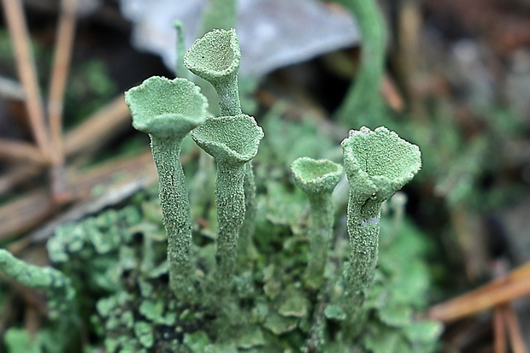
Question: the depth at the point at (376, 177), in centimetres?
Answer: 5.6 centimetres

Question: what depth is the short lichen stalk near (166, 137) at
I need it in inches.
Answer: 2.2 inches

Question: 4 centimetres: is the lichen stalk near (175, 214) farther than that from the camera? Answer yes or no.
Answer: yes

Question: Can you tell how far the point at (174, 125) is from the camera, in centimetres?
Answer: 5.5 centimetres

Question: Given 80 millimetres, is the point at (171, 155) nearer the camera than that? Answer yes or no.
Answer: yes

